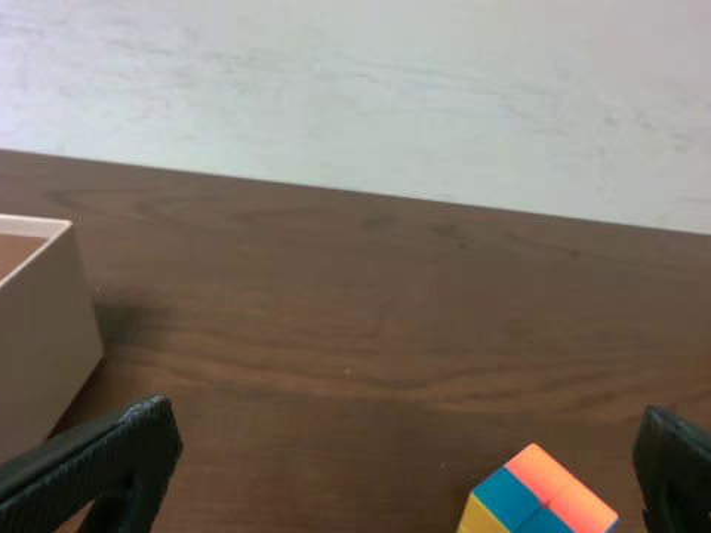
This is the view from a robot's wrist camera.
> Along the direction of approach, how far does the coloured cube at [529, 501] lie ahead of the tips? No need to be exact. Answer in a sentence.
Along where the gripper points, the separation between its tips and the coloured cube at [529, 501] is 8 cm.
> Is the coloured cube at [529, 501] to your left, gripper-wise? Answer yes or no.
no
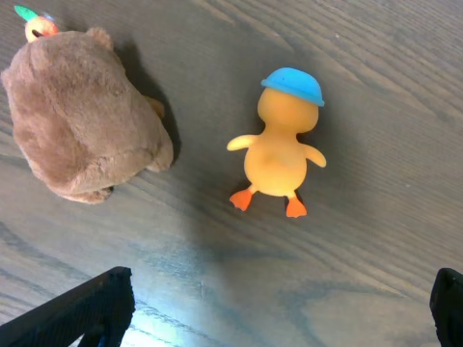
> Along the direction of approach, how far does the brown plush at [93, 136] lie ahead of the tips? No need to be exact. Answer in a sentence.
Along where the gripper points, the separation between its tips and the brown plush at [93, 136] is 10 cm.
> Is the brown plush at [93, 136] to your left, gripper-wise? Answer yes or no.
yes
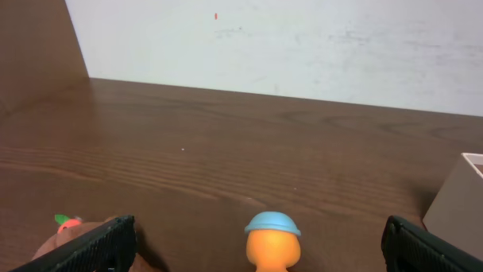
> Along the direction of approach, how far does the blue cap at [272, 220] lie ahead of the tips? No need to be exact. Answer in a sentence.
Along where the gripper points, the separation between its tips and the blue cap at [272, 220] is 11 cm.
> Is the blue cap at [272, 220] to your left, gripper-wise? Answer yes or no.
no
